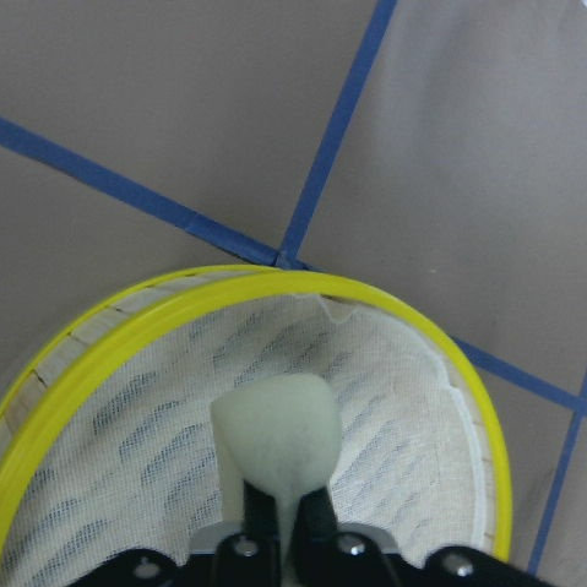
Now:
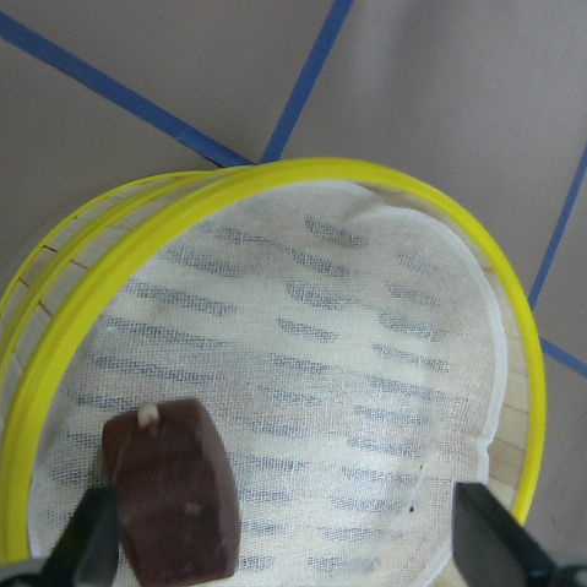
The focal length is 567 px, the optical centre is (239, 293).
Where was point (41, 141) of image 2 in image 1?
[26, 247]
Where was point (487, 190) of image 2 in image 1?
[532, 255]
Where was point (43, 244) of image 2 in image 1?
[31, 368]
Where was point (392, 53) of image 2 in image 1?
[419, 115]
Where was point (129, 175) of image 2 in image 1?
[131, 277]
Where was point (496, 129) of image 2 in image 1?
[537, 187]
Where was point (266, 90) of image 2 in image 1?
[283, 166]
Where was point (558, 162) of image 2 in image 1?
out of view
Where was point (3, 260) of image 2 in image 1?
out of view
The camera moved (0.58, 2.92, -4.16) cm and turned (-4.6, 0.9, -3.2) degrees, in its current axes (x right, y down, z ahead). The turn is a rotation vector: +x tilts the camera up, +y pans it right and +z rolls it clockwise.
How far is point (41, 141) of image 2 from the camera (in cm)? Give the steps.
Match in image 1: (26, 247)
Lens distortion: small
With the camera's turn undone = (26, 247) rotated by (4.6, -0.9, 3.2) degrees = (18, 188)
Disparity in y = 188 - 141 = 47 px
Pixels from centre = 188 - 293 = -105 px
Depth = (focal length × move down - pixels from centre × move ahead) / disparity = (567 × 2.92 - (-105) × (-4.16)) / 47 = (1655.64 - 436.8) / 47 = 1218.84 / 47 = 25.9 cm
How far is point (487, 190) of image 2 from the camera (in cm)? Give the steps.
Match in image 1: (532, 255)
Lens distortion: small
With the camera's turn undone = (532, 255) rotated by (4.6, -0.9, 3.2) degrees = (526, 226)
Disparity in x = 526 - 487 = 39 px
Pixels from centre = 526 - 239 = 287 px
Depth = (focal length × move right - pixels from centre × move ahead) / disparity = (567 × 0.58 - 287 × (-4.16)) / 39 = (328.86 - (-1193.92)) / 39 = 1522.78 / 39 = 39.0 cm
